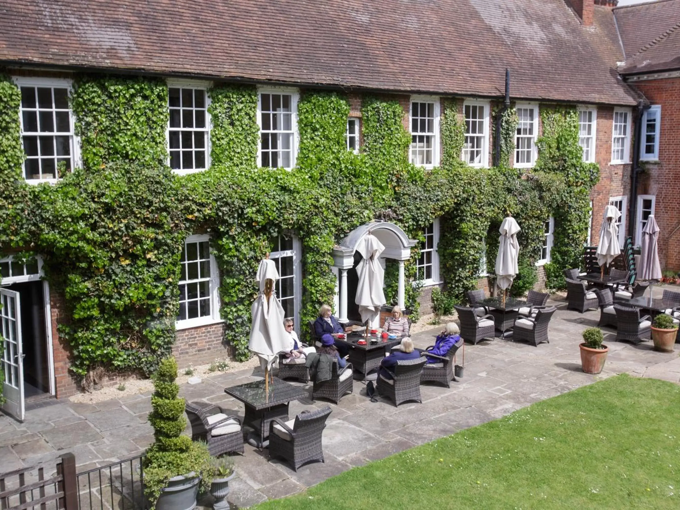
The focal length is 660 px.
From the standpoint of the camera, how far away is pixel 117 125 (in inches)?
507

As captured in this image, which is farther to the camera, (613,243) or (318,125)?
(613,243)

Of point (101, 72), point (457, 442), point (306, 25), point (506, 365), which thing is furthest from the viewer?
point (306, 25)

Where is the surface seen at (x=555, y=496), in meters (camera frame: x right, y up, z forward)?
(2.92, -3.27, 9.04)

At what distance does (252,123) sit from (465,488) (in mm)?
9296

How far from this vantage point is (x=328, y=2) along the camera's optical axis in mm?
19076

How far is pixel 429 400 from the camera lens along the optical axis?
12.7 meters

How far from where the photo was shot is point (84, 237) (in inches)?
479

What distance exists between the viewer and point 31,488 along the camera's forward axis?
7.11 m

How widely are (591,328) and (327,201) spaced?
6.61m

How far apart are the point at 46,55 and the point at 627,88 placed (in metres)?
21.0

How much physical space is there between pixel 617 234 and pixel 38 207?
1693 centimetres

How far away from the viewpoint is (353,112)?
17.0 meters

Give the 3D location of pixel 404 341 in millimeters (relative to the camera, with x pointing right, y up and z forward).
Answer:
(1215, -1628, 12519)

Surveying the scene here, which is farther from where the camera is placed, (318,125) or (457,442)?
(318,125)

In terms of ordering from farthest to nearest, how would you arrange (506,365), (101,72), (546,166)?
(546,166)
(506,365)
(101,72)

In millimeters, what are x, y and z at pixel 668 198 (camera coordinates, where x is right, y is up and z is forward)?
(12255, 2126, 25002)

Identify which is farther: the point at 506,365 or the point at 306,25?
the point at 306,25

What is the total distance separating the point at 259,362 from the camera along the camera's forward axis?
12.3 m

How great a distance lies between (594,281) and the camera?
20.6 metres

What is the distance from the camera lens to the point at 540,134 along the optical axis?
21937 mm

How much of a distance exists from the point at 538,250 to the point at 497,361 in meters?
8.09

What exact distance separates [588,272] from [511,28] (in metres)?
9.11
